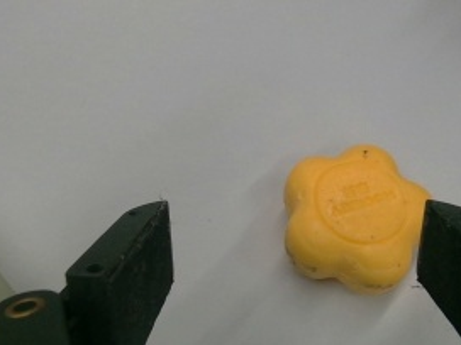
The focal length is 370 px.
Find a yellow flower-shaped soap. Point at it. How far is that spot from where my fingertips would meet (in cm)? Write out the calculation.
Where the fingertips would meet: at (289, 227), depth ≈ 11.4 cm
Yellow flower-shaped soap: at (353, 203), depth ≈ 14.8 cm
Forward = object depth − fingertip depth = 14.8 − 11.4 = 3.4 cm
Right of the fingertips ≈ 2.9 cm
Down from the fingertips ≈ -0.7 cm
Total distance = √(forward² + right² + down²) = √(3.4² + 2.9² + (-0.7)²) = 4.5 cm
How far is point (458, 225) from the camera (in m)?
0.083
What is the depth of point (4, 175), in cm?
19.7
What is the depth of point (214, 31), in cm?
24.8
